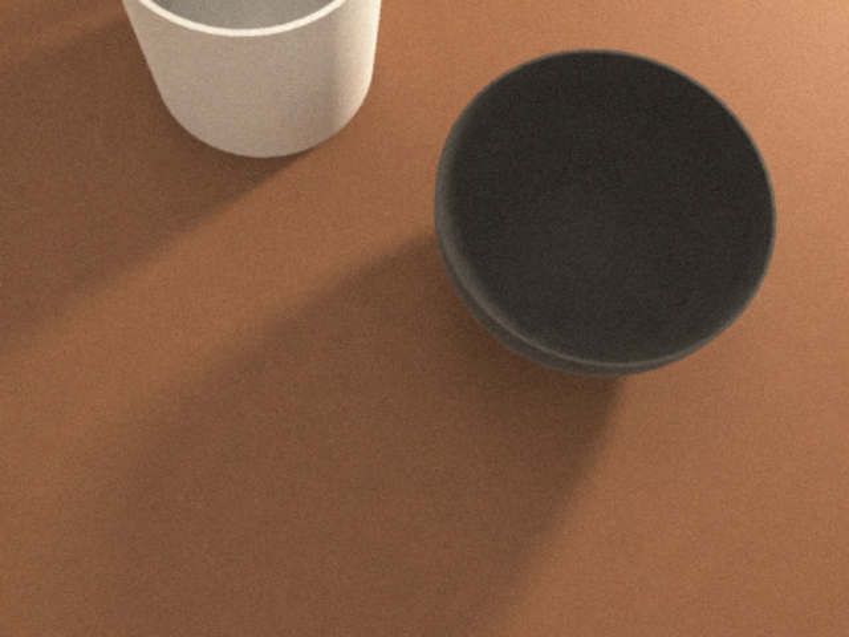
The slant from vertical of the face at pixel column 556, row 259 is 90°.
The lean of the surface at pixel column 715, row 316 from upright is 18°.
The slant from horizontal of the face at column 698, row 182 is 58°.
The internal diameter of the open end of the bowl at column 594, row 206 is 4.7 inches.
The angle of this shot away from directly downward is 18°.
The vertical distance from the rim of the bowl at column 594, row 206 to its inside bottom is 2.2 inches.
